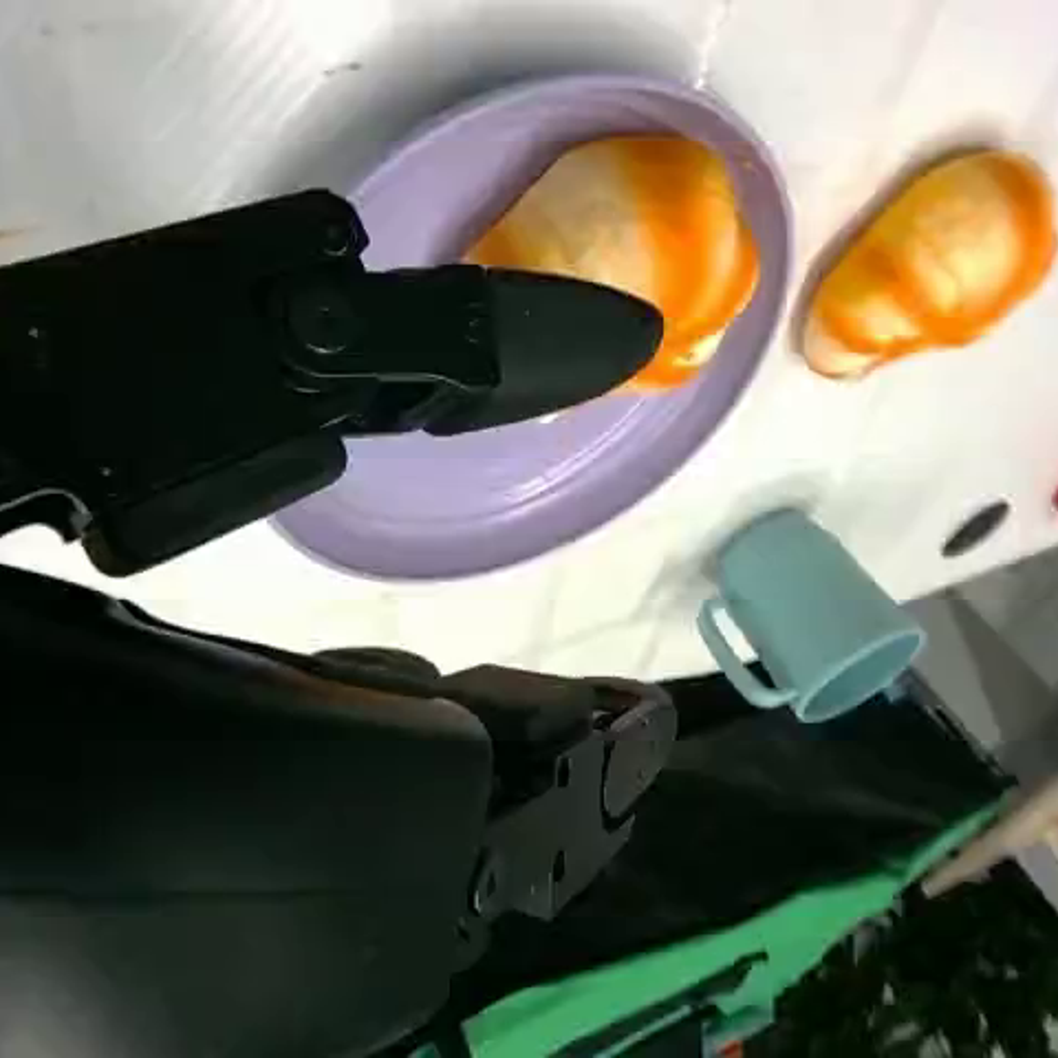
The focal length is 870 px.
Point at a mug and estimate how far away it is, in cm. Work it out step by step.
Location: (825, 629)
Edges: (723, 549), (867, 697)
Span in the image = sqrt((867 - 723)**2 + (697 - 549)**2) = 206 px
Physical span ~ 11.1 cm
Distance = focal length * physical span / span in the image = 870 * 11.1 / 206 = 46.9 cm
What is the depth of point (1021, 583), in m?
1.763
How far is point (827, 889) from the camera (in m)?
0.920
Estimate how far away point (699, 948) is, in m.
0.885
